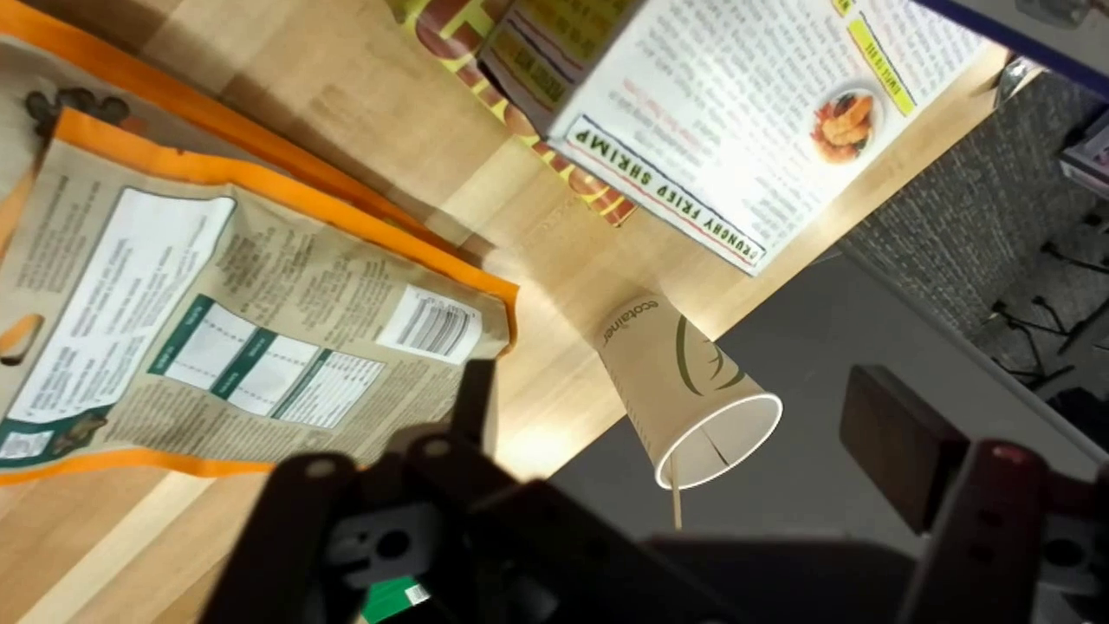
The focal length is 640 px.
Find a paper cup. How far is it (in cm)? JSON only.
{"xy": [671, 367], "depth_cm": 38.9}
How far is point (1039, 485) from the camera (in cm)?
10.5
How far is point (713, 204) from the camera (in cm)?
22.8
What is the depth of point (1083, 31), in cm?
12.2
